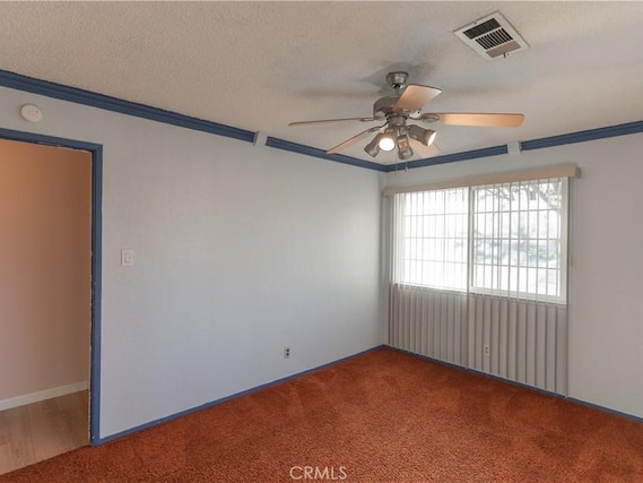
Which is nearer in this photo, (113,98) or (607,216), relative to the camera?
(113,98)

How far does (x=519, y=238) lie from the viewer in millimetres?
3514

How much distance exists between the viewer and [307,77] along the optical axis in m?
2.09

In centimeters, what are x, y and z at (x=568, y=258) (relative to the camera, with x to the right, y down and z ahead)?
(215, 15, 326)

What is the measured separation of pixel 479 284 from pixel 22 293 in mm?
4214

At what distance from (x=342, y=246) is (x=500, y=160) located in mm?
1807

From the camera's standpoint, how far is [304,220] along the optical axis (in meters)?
3.71

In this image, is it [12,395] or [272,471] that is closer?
[272,471]

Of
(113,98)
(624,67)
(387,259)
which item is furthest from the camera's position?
(387,259)

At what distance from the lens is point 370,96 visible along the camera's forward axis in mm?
2358

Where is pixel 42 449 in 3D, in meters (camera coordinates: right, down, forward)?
(-1.84, 1.37, 2.34)

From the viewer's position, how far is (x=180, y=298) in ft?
9.20

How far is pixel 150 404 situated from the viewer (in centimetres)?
266

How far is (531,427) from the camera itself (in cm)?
280

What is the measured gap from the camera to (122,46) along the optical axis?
175cm

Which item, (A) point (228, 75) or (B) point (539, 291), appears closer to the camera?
(A) point (228, 75)

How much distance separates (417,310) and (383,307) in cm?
48

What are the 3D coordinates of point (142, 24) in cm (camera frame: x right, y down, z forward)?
(-78, -94, 156)

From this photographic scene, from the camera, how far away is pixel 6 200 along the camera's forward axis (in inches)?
113

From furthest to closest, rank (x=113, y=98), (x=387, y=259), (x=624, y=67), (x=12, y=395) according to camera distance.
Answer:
(x=387, y=259) > (x=12, y=395) > (x=113, y=98) > (x=624, y=67)

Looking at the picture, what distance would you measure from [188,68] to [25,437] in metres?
2.71

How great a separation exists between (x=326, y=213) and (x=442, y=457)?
94.9 inches

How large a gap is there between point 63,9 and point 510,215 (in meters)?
3.63
